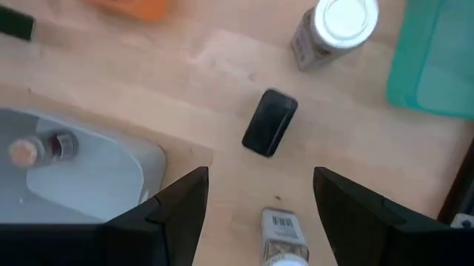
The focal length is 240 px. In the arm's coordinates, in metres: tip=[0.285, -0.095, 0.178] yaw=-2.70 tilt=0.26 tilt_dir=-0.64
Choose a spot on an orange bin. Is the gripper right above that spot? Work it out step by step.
Orange bin: pixel (149, 14)
Spot straight below the gripper: (264, 139)
Gap right in the image ≈ -0.133 m
Gap up in the image ≈ 0.130 m
Image right, in the arm's axes = (cos(yaw), sin(yaw)) = (cos(-2.70), sin(-2.70)) = (-0.904, -0.427)
Image up, in the arm's axes = (-sin(yaw), cos(yaw)) = (0.427, -0.904)
Move = gap right * image right + gap up * image up = -0.133 * (-0.904, -0.427) + 0.130 * (0.427, -0.904) = (0.176, -0.061) m
Goal = tip + move = (0.285, -0.095) + (0.176, -0.061) = (0.461, -0.156) m
Distance to move = sqrt(0.176^2 + (-0.061)^2) = 0.186 m
Lined up (within 0.02 m)? 0.186 >= 0.02, so no
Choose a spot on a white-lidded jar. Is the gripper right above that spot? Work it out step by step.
White-lidded jar: pixel (336, 26)
Spot straight below the gripper: (264, 139)
Gap right in the image ≈ 0.050 m
Gap up in the image ≈ 0.086 m
Image right, in the arm's axes = (cos(yaw), sin(yaw)) = (cos(-2.70), sin(-2.70)) = (-0.904, -0.427)
Image up, in the arm's axes = (-sin(yaw), cos(yaw)) = (0.427, -0.904)
Move = gap right * image right + gap up * image up = 0.050 * (-0.904, -0.427) + 0.086 * (0.427, -0.904) = (-0.008, -0.099) m
Goal = tip + move = (0.285, -0.095) + (-0.008, -0.099) = (0.277, -0.194) m
Distance to move = sqrt((-0.008)^2 + (-0.099)^2) = 0.099 m
Lined up (within 0.02 m)? 0.099 >= 0.02, so no
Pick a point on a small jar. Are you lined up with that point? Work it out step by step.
Small jar: pixel (285, 247)
Spot straight below the gripper: (264, 139)
Gap right in the image ≈ 0.021 m
Gap up in the image ≈ -0.103 m
Image right, in the arm's axes = (cos(yaw), sin(yaw)) = (cos(-2.70), sin(-2.70)) = (-0.904, -0.427)
Image up, in the arm's axes = (-sin(yaw), cos(yaw)) = (0.427, -0.904)
Move = gap right * image right + gap up * image up = 0.021 * (-0.904, -0.427) + (-0.103) * (0.427, -0.904) = (-0.063, 0.084) m
Goal = tip + move = (0.285, -0.095) + (-0.063, 0.084) = (0.222, -0.011) m
Distance to move = sqrt((-0.063)^2 + 0.084^2) = 0.105 m
Lined up (within 0.02 m)? 0.105 >= 0.02, so no
